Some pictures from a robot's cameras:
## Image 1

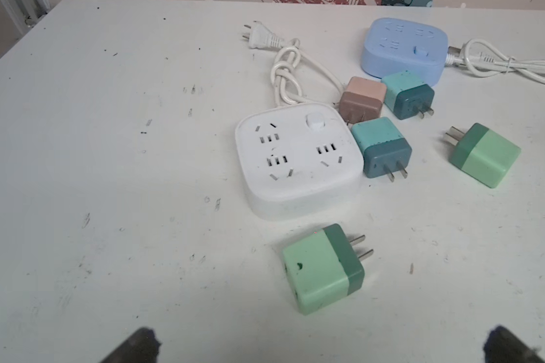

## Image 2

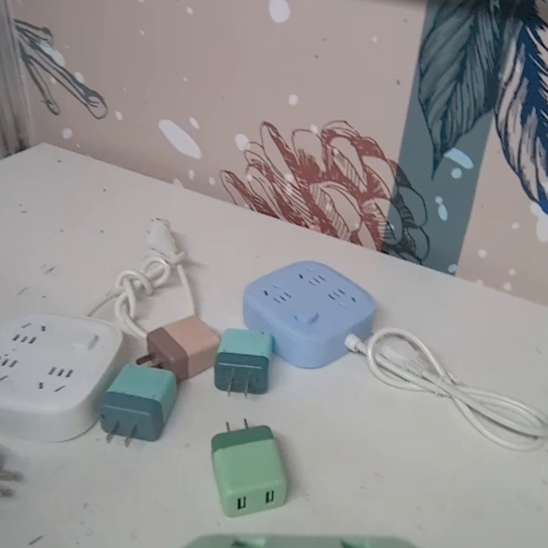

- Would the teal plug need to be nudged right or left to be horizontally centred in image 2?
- Right
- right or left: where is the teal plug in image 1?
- Right
